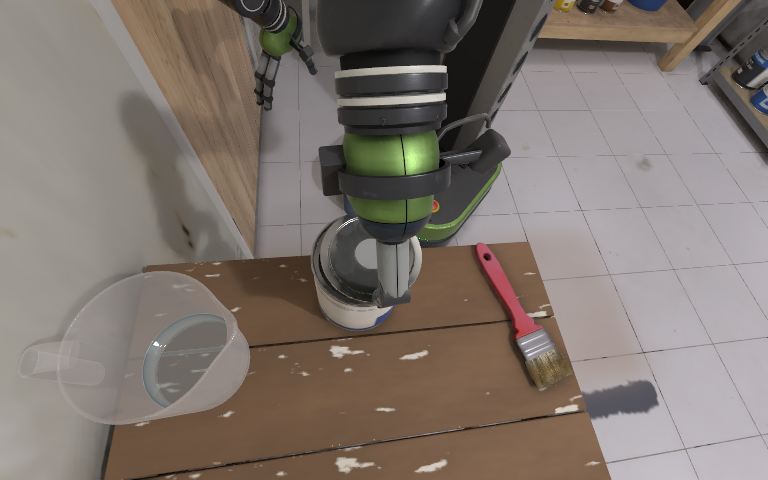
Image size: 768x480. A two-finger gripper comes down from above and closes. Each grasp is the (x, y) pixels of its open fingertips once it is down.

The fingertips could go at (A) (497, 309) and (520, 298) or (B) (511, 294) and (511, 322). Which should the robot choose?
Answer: A

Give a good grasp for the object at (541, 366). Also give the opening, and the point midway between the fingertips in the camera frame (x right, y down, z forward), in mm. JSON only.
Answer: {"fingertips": [[499, 313], [523, 303]], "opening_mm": 41, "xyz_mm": [178, 95, 476]}

